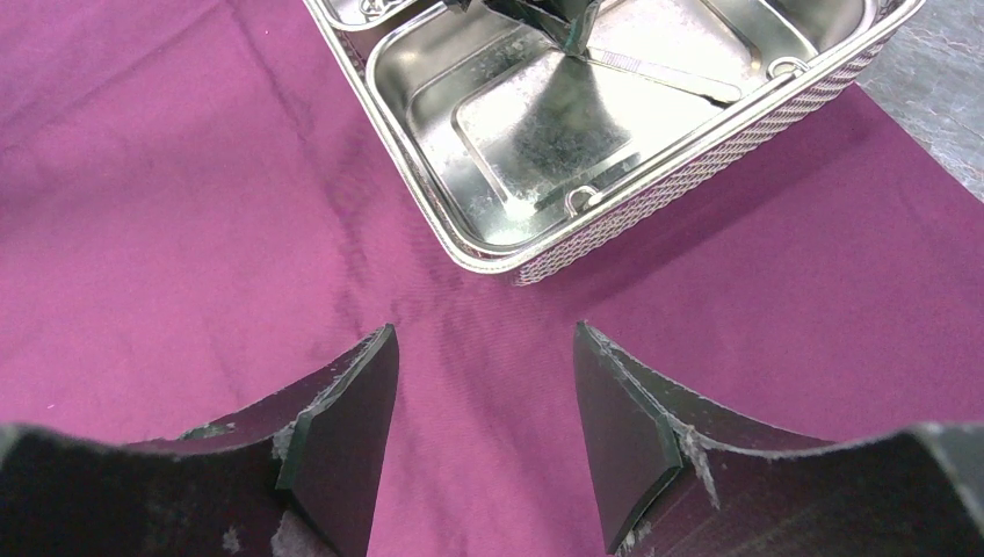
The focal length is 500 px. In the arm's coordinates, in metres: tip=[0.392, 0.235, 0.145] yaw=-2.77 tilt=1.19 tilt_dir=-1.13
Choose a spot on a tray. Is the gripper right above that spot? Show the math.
Tray: at (544, 142)
Where the gripper would land: (526, 380)
Gap right in the image ≈ 0.015 m
Gap up in the image ≈ 0.142 m
Image right, in the arm's axes = (cos(yaw), sin(yaw)) = (cos(-2.77), sin(-2.77)) = (-0.932, -0.363)
Image up, in the arm's axes = (-sin(yaw), cos(yaw)) = (0.363, -0.932)
Move = gap right × image right + gap up × image up = 0.015 × (-0.932, -0.363) + 0.142 × (0.363, -0.932) = (0.038, -0.138) m
Goal = tip + move = (0.392, 0.235) + (0.038, -0.138) = (0.430, 0.097) m
Distance to move = √(0.038² + (-0.138)²) = 0.143 m
Lined up (within 0.02 m)? 0.143 ≥ 0.02, so no
